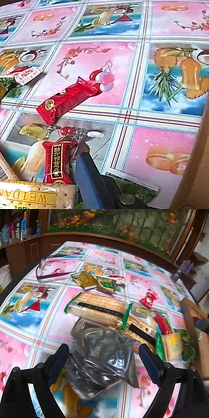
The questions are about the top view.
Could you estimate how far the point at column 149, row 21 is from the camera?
That's 35.2 centimetres.
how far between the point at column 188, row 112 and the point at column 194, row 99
Just about 2.0 centimetres.
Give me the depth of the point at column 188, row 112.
That's 22.0 centimetres.
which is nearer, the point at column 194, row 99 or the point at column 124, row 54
The point at column 194, row 99 is closer to the camera.
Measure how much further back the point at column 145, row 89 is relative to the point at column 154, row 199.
I'd say 8.3 centimetres.
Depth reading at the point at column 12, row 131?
About 24.5 centimetres from the camera.
